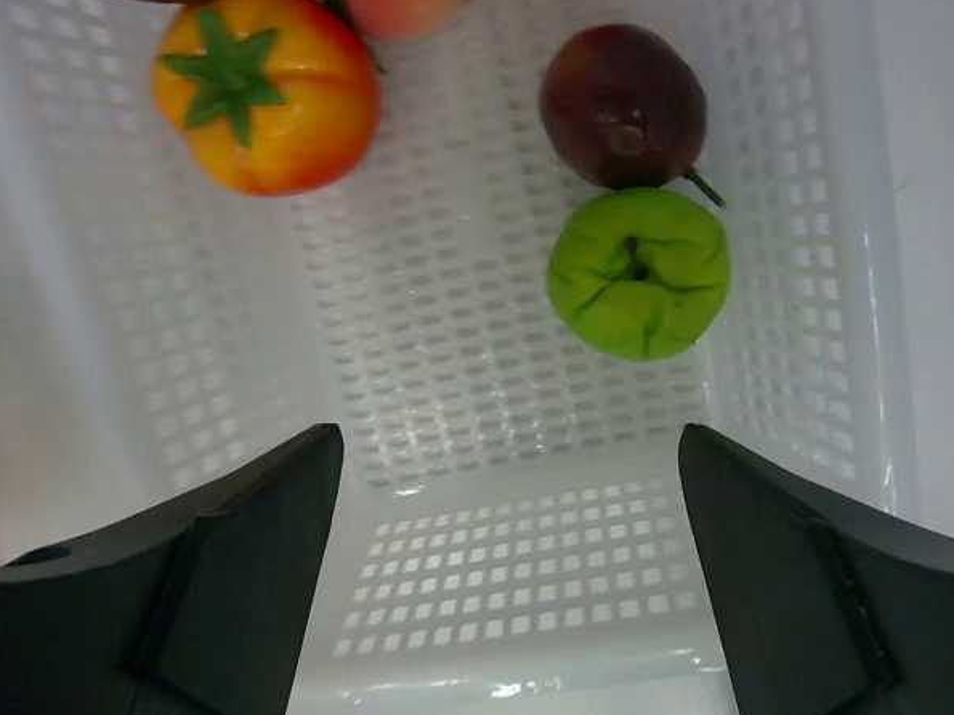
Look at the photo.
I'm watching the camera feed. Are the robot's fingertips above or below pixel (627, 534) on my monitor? above
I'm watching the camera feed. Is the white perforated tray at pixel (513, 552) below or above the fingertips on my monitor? below
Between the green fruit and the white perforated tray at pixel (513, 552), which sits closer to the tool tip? green fruit
